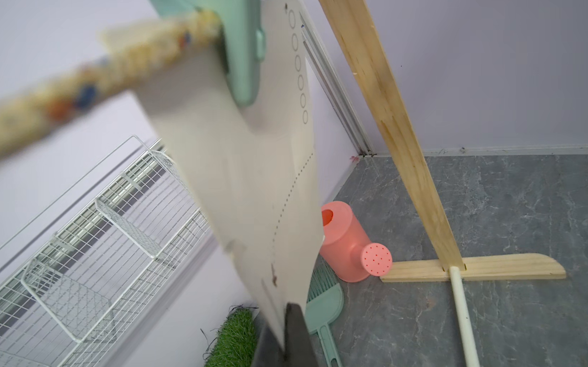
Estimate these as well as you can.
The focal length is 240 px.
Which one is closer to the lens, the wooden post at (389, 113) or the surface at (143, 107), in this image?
The surface at (143, 107)
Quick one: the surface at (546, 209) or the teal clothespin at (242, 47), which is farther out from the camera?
The surface at (546, 209)
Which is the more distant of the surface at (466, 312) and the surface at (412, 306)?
The surface at (412, 306)
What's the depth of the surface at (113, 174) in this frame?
38.4 centimetres
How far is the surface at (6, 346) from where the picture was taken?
32.3 centimetres
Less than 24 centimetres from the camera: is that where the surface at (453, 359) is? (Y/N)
N
